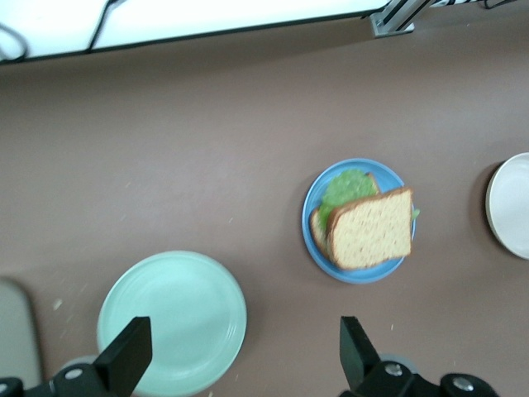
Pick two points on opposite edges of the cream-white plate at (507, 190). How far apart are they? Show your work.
Physical span ≈ 16.4 cm
Edges: (507, 160), (507, 248)
Apparent span = 248 − 160 = 88 px
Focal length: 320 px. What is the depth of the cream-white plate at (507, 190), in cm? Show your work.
Distance = focal length × physical span / apparent span = 320 × 16.4 / 88 = 59.6 cm
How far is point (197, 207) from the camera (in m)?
0.489
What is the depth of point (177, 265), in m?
0.464
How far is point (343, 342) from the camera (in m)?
0.143
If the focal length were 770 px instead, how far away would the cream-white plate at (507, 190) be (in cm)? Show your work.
Distance = focal length × physical span / apparent span = 770 × 16.4 / 88 = 143.5 cm
